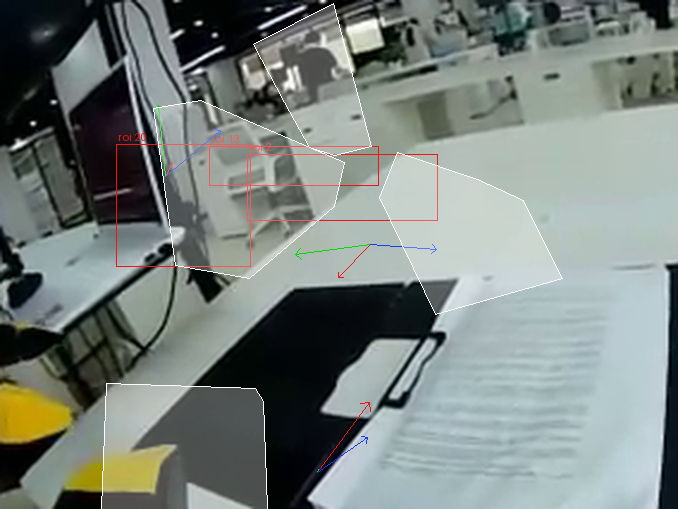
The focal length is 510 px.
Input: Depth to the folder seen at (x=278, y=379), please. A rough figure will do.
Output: Approximately 0.5 m.
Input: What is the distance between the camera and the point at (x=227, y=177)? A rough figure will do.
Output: Approximately 3.5 m.
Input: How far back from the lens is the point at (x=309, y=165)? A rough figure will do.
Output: It's 3.1 m away.
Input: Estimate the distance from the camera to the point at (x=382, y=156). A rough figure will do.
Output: Maybe 2.8 m.
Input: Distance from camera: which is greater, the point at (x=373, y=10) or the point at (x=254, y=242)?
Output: The point at (x=373, y=10) is the more distant one.
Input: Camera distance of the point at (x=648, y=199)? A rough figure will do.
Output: It's roughly 0.5 m from the lens.
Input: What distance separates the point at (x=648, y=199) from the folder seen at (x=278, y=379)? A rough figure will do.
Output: I get 0.5 m.
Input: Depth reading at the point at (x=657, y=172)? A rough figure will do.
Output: Looks like 0.6 m.
